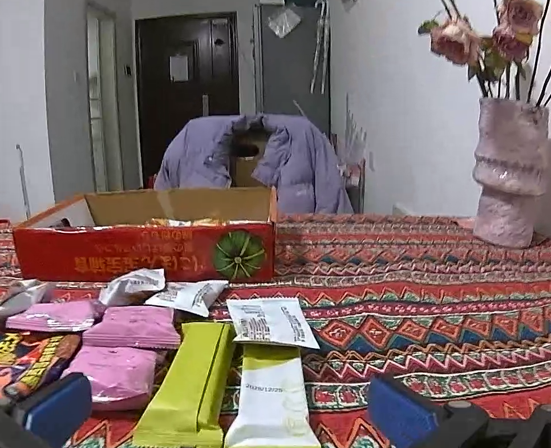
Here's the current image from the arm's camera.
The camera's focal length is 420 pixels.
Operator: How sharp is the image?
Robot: The image is somewhat soft and grainy, but the main objects are still clear.
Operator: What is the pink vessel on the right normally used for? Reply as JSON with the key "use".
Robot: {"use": "holding flowers"}
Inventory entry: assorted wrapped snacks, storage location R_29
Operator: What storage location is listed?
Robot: R_29
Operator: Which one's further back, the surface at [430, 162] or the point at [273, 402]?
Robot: surface at [430, 162]
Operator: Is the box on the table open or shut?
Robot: open
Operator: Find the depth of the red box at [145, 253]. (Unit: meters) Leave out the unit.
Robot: 0.5
